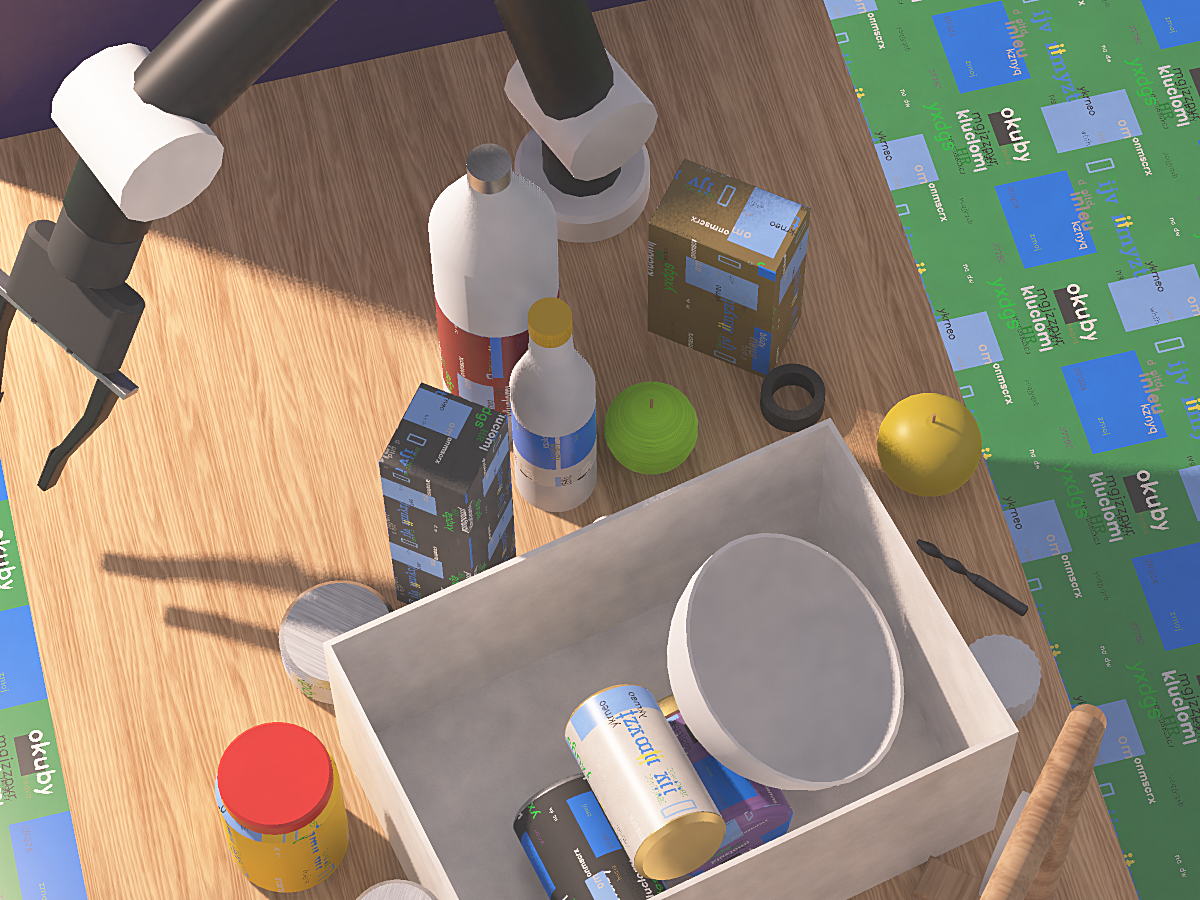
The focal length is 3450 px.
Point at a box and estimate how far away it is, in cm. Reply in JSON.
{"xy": [726, 268], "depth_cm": 245.4}
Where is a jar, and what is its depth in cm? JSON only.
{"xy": [282, 807], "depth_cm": 228.0}
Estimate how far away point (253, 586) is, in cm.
248.7
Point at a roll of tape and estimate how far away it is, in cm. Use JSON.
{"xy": [797, 379], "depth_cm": 255.4}
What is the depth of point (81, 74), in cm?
221.7
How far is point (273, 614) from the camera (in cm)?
247.6
